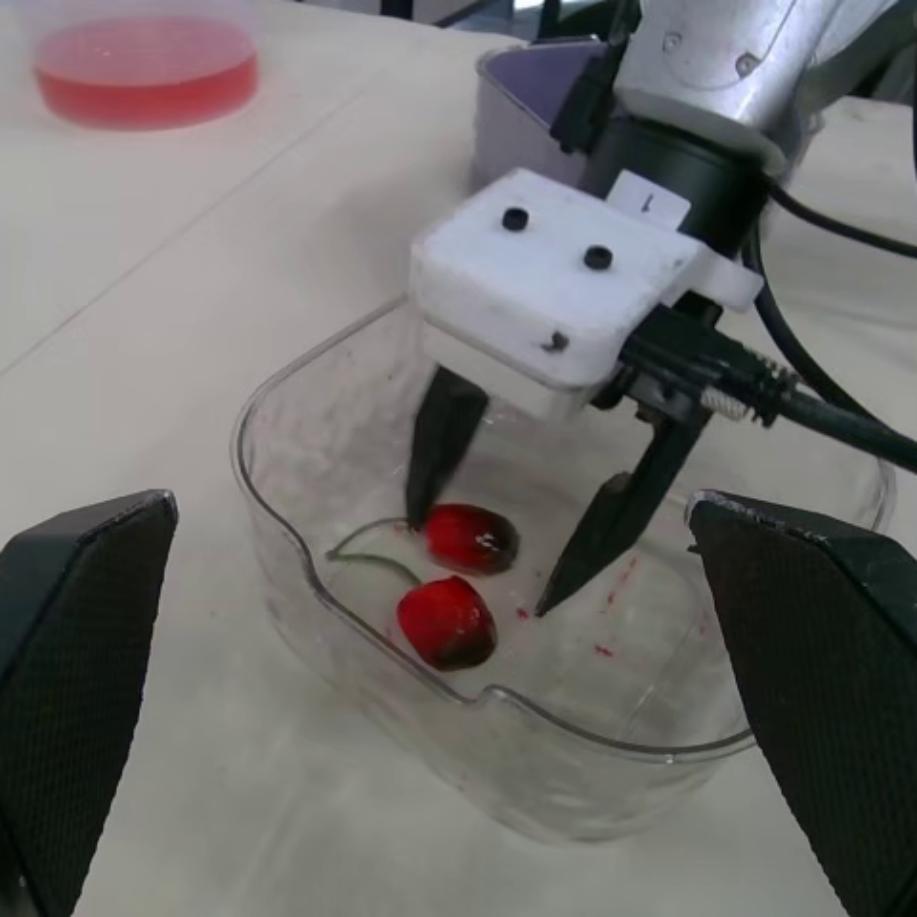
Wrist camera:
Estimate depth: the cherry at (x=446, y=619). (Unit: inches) About 8.9 in.
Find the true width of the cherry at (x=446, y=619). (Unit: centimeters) The cherry at (x=446, y=619): about 2.5 cm.
